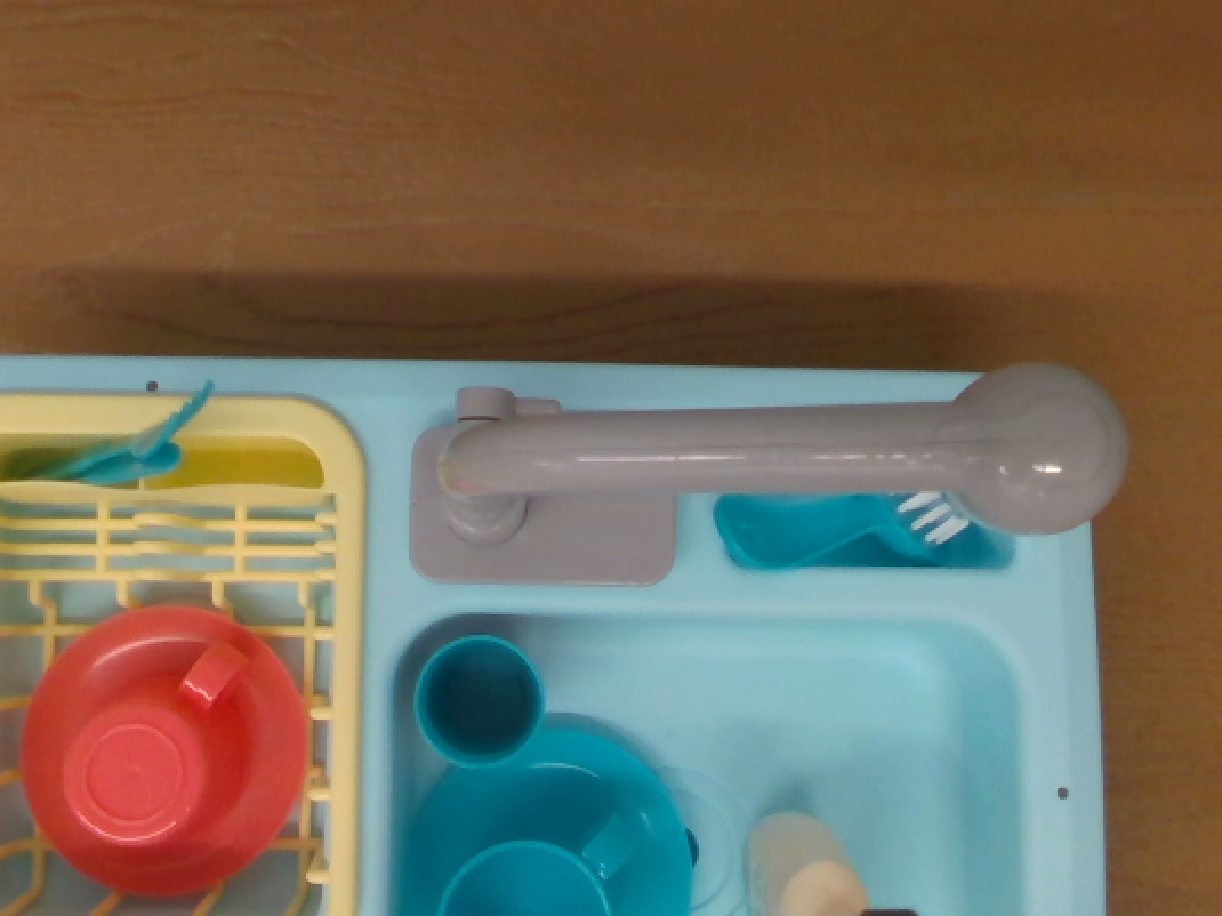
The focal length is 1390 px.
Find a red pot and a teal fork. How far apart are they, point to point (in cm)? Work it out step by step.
Red pot: at (165, 750), depth ≈ 45.0 cm
Teal fork: at (869, 526), depth ≈ 46.2 cm
Difference across the image ≈ 24.0 cm
Depth difference = 46.2 − 45.0 = 1.2 cm
Total distance = √(difference across the image² + depth difference²) = √(24.0² + 1.2²) = 24.0 cm
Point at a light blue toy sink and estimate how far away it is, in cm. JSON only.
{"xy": [1054, 686], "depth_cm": 44.7}
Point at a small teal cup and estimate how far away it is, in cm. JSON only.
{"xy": [480, 697], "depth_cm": 49.5}
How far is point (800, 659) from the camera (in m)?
0.51
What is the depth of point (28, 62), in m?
0.58
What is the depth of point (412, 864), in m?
0.49
